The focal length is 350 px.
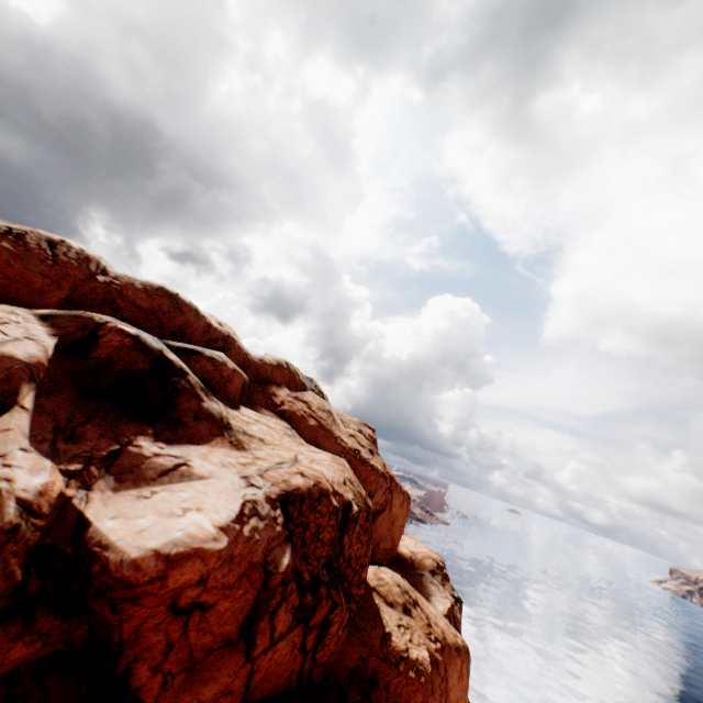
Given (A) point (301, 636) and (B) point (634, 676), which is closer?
(A) point (301, 636)

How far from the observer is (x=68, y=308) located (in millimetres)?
21953

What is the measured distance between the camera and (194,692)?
11.6 metres

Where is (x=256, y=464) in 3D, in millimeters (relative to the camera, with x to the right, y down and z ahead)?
(-5119, 6066, 18938)

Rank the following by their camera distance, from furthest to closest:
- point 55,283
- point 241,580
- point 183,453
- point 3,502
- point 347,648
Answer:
point 55,283 > point 347,648 > point 183,453 > point 241,580 > point 3,502

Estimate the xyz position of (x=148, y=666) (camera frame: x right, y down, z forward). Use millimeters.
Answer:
(-6315, 9806, 10953)

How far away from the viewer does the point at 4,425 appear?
40.7 ft

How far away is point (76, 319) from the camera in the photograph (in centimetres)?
1881

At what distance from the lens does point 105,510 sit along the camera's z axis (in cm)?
1282

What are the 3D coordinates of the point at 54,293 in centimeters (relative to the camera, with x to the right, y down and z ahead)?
(-1817, -353, 2150)

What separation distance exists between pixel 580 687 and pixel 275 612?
71.2 metres

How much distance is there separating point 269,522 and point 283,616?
139 inches

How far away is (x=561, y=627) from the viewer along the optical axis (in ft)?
258

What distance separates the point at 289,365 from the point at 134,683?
1037 inches

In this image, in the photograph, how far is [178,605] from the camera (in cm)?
1145

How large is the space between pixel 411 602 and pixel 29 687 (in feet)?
70.6

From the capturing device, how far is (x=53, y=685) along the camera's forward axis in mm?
10219

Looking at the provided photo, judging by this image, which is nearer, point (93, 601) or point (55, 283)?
point (93, 601)

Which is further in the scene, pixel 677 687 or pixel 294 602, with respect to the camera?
pixel 677 687

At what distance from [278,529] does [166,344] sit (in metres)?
13.5

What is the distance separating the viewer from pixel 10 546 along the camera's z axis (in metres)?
10.2

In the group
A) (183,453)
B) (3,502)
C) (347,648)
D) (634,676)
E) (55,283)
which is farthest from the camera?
(634,676)

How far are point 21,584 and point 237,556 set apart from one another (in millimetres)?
6122
